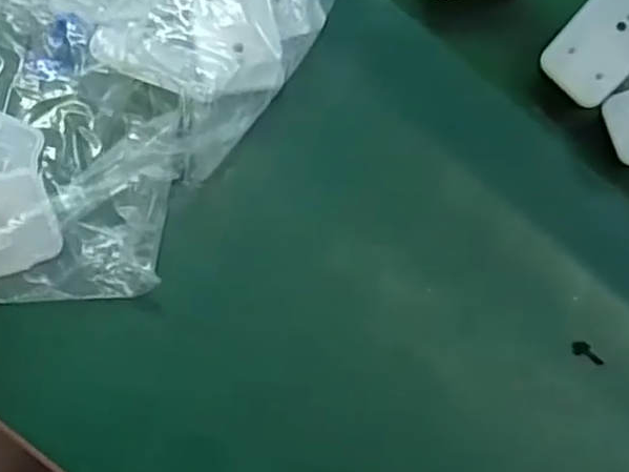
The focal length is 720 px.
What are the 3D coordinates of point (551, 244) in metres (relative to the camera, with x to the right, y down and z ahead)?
(0.128, 0.005, 0.393)

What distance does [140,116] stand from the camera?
1.146 feet

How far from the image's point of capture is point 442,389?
0.38 m

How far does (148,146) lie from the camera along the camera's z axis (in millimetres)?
343

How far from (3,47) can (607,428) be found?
362 millimetres

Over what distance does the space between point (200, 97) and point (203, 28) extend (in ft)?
0.12

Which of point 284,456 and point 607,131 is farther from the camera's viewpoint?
point 607,131

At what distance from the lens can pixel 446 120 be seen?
0.39 meters

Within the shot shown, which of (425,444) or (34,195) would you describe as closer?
(34,195)

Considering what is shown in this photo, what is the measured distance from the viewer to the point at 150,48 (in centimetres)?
35.8

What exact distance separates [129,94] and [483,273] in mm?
203

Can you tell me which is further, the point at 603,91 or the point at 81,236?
the point at 603,91

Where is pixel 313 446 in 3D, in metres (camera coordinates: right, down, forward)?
(-0.001, 0.102, 0.348)

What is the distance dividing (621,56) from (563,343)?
16.0cm

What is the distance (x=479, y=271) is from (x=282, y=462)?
142 millimetres

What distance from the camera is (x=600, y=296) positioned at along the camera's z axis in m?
0.40

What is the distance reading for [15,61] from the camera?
13.82 inches

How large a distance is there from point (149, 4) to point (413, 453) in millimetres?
263

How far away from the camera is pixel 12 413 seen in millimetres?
357

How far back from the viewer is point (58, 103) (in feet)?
1.16

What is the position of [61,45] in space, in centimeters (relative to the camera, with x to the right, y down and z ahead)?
(-12.5, -9.4, 35.4)
